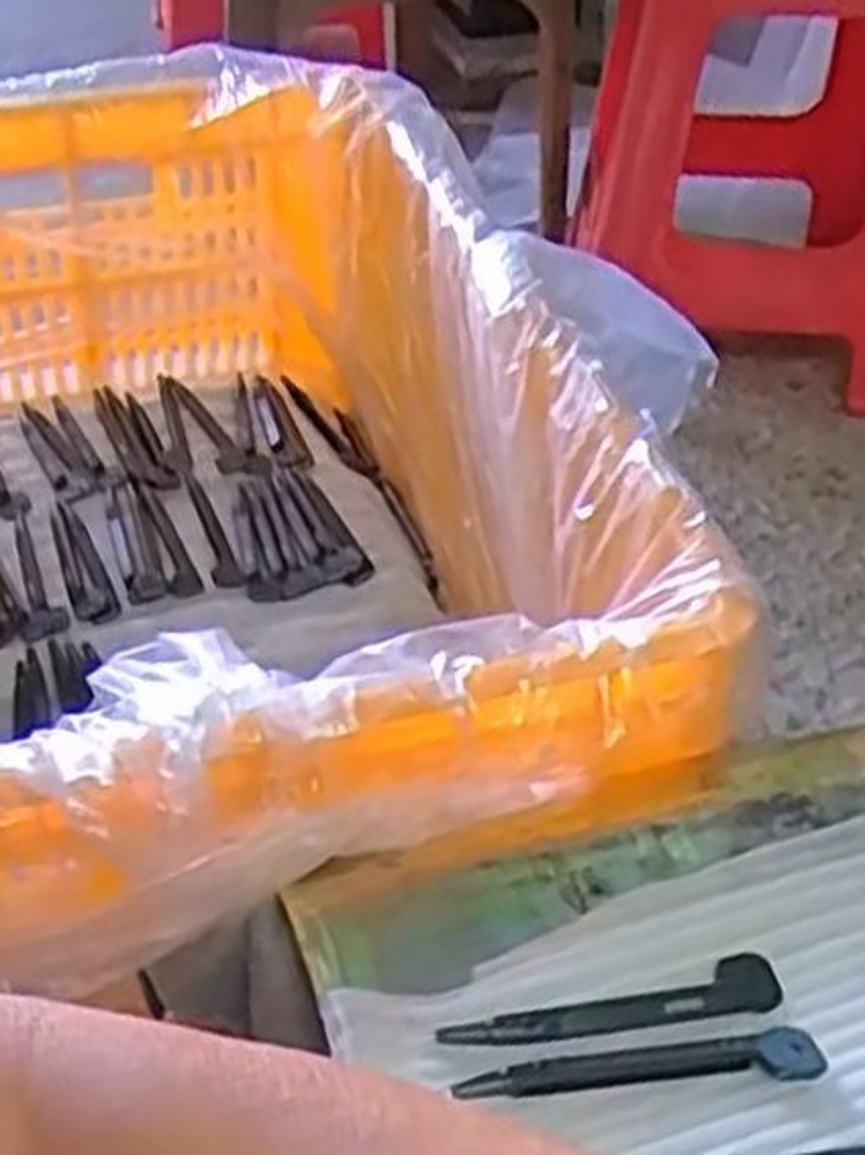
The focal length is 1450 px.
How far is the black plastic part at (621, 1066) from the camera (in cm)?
38.4
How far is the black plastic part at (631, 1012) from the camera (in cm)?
39.6
